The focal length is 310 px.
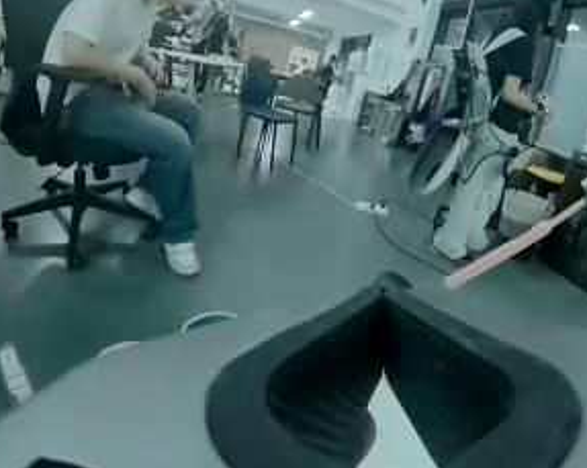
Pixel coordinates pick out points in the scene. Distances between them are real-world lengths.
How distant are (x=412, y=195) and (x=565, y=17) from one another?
278.7 centimetres

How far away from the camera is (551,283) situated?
5.109 ft

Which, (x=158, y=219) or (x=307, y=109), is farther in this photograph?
(x=307, y=109)

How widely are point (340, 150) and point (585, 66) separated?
9.639 feet

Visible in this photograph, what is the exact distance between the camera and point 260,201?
6.420 feet

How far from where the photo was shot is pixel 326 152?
324.5 cm

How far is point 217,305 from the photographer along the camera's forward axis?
117.1 centimetres

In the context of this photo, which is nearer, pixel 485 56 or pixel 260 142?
pixel 485 56

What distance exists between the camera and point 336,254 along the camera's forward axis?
159.5 cm

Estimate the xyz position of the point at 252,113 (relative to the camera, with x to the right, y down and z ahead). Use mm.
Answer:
(-343, -903, 2285)

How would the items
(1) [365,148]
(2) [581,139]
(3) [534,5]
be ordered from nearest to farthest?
(3) [534,5], (2) [581,139], (1) [365,148]

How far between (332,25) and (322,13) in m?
0.331

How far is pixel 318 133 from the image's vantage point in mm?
3255

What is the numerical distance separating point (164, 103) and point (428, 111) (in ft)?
13.245

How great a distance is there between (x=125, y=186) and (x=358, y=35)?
18.930 feet

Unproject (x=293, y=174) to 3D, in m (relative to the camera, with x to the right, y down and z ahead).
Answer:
(-0.009, -0.468, 2.478)

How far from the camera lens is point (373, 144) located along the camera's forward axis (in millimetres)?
4211

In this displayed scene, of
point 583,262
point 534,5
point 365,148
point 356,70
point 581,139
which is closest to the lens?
point 534,5

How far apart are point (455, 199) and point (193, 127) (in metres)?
1.399

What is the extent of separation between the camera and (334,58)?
534.7 cm

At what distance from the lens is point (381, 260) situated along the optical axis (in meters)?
1.600

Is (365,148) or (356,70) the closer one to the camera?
(365,148)

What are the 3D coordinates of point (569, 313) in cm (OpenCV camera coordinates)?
(143.7, 55.1, 131.1)
